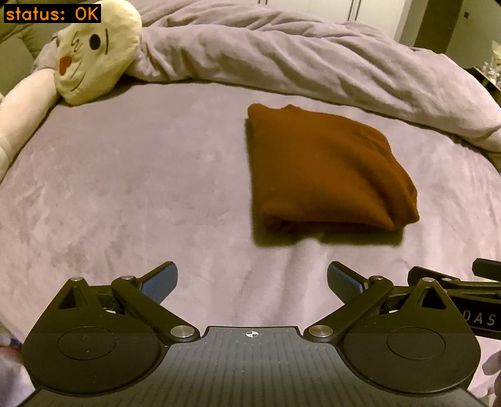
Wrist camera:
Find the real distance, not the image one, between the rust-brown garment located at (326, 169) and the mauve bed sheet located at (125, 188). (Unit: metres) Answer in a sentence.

The estimated distance from the mauve bed sheet located at (125, 188) to the rust-brown garment located at (326, 169) is 0.282 m.

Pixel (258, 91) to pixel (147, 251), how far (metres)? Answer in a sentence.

The estimated distance from pixel (147, 251) to pixel (258, 91) is 0.419 m.

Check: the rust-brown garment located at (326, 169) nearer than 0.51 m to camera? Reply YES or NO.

YES

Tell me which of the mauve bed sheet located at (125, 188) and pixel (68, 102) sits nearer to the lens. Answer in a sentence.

Out of the mauve bed sheet located at (125, 188) and pixel (68, 102), closest to the camera is the mauve bed sheet located at (125, 188).

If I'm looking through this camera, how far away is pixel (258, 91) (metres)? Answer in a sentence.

Along the camera's viewing axis, pixel (258, 91) is 0.492 m out.

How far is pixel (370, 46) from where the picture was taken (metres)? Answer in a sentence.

The camera is separated from pixel (370, 46) by 0.437 m.

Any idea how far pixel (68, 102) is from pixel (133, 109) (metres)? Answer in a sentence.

From pixel (68, 102) to pixel (133, 109) it is 0.257 m.

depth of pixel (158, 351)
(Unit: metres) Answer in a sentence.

By my estimate, pixel (158, 351) is 0.050 m from the camera.

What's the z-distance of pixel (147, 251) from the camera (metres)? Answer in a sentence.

The estimated depth of pixel (147, 251) from the camera is 0.261 m.

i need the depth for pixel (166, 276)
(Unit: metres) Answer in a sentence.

In this image, the depth of pixel (166, 276) is roughly 0.117 m.

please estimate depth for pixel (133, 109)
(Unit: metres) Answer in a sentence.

Pixel (133, 109) has a depth from the camera of 0.431 m.

